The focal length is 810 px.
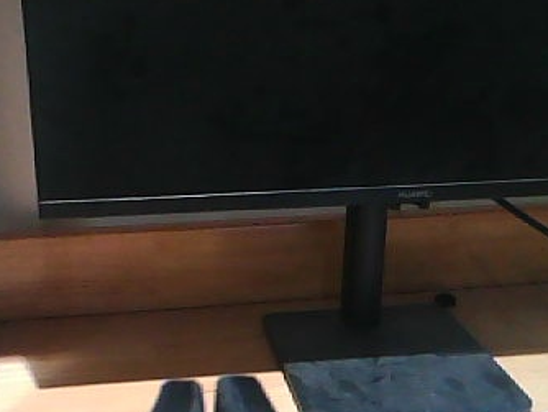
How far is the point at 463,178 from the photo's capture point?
60.3 cm

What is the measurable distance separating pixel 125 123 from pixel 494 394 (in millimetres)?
324

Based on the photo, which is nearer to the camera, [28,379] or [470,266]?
[28,379]

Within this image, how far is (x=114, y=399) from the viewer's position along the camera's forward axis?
0.584 metres

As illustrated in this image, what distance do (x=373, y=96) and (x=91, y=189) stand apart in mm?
204

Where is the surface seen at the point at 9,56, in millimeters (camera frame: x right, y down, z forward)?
(-223, -126, 673)

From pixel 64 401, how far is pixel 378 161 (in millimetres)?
285

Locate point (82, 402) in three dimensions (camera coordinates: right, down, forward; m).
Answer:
(-0.140, 0.144, 0.580)

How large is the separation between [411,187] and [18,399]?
0.325 metres

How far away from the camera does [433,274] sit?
2.618 ft

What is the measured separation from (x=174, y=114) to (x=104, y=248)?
22.5 centimetres

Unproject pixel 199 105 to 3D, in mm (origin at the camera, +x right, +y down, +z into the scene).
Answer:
(-50, -67, 545)

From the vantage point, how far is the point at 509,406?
22.85 inches

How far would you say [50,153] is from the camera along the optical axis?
20.87 inches

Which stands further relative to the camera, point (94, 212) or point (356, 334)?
point (356, 334)

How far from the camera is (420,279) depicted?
799 millimetres

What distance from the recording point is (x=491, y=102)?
1.935 ft

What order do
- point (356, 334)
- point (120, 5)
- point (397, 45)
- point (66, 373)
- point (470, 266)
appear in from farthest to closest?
point (470, 266) > point (356, 334) > point (66, 373) > point (397, 45) > point (120, 5)

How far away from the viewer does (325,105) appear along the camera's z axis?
56.4 cm

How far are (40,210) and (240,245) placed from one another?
0.250 m

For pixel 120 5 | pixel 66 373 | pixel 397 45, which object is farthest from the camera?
pixel 66 373

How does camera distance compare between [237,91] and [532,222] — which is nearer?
[237,91]

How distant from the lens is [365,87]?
567 millimetres
